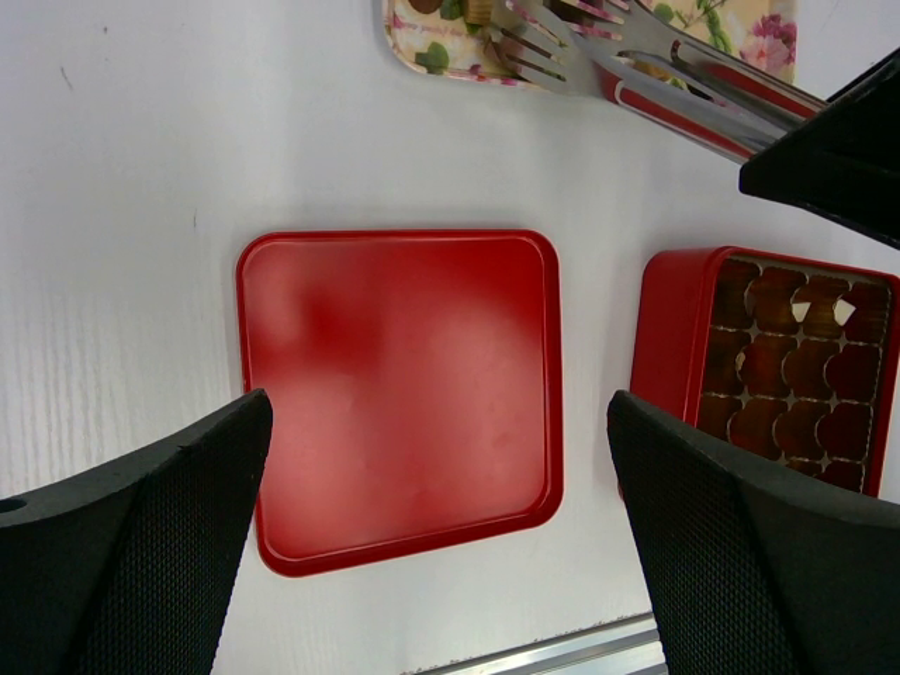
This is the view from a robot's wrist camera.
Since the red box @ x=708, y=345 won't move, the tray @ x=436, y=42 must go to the right in the image to meet it.
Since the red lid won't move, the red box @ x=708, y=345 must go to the left in the image to meet it.
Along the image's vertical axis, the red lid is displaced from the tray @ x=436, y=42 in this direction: down.
